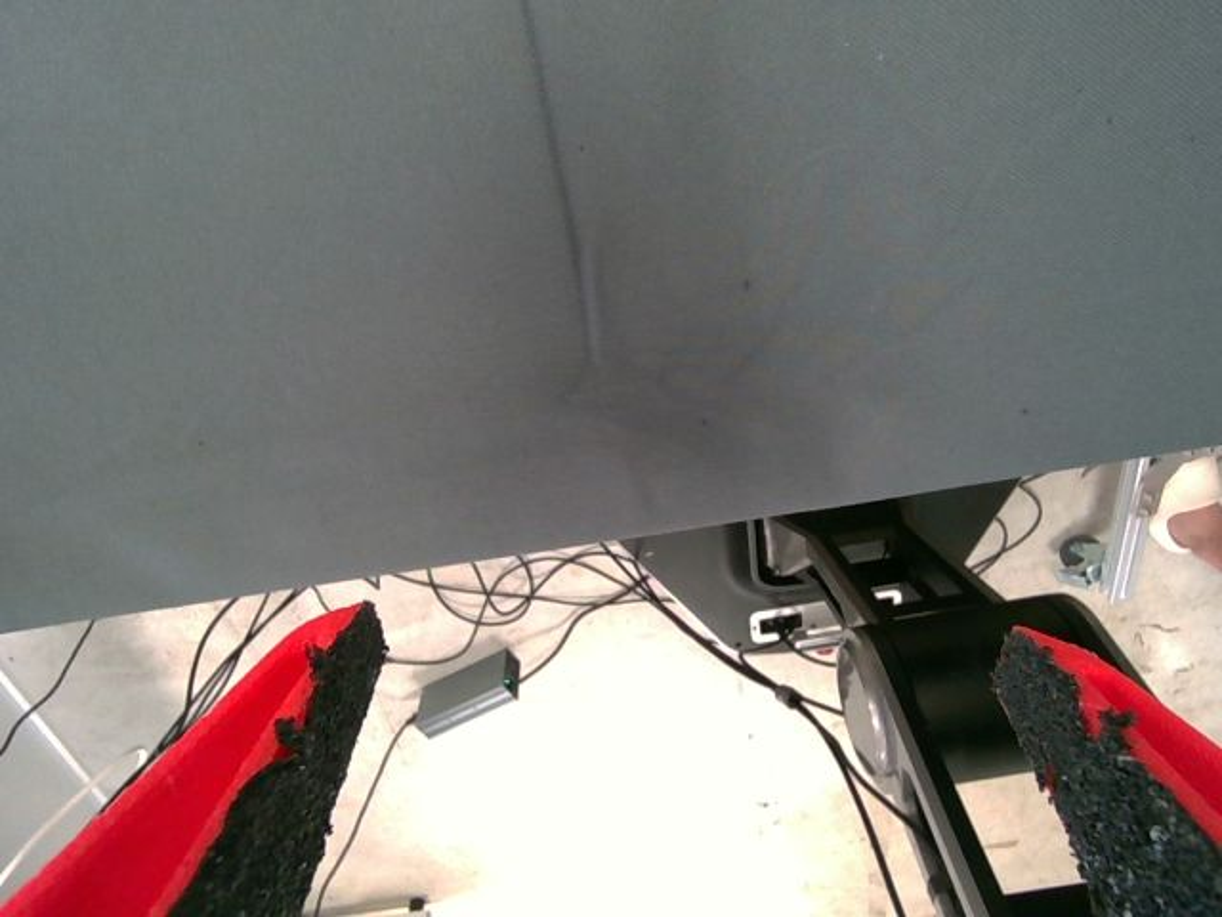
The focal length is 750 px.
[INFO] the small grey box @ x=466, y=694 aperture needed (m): 0.10
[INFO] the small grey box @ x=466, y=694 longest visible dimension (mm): 229
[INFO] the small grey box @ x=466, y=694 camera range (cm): 141
